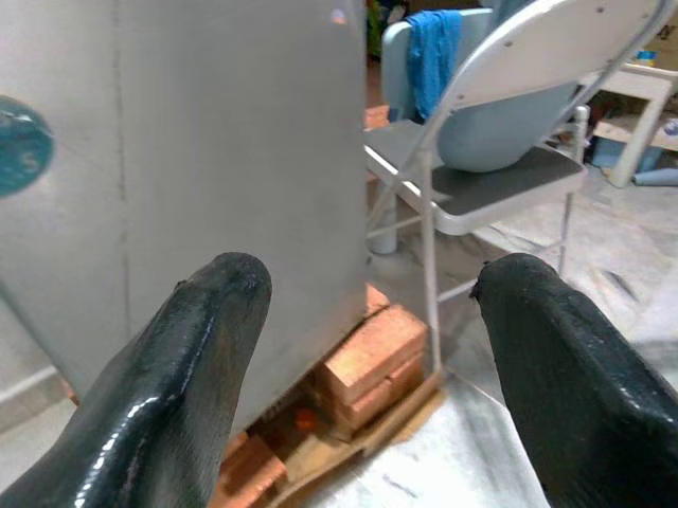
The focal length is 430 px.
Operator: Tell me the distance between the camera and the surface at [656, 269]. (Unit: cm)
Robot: 122.1
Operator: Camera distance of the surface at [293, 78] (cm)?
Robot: 44.3
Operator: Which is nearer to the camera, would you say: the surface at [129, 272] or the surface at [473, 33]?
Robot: surface at [129, 272]
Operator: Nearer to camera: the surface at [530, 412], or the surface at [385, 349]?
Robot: surface at [530, 412]
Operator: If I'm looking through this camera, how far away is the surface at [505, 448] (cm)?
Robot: 83.5
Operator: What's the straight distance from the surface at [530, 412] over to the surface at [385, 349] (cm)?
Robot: 73.3
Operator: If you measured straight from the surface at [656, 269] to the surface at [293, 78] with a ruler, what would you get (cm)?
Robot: 125.7
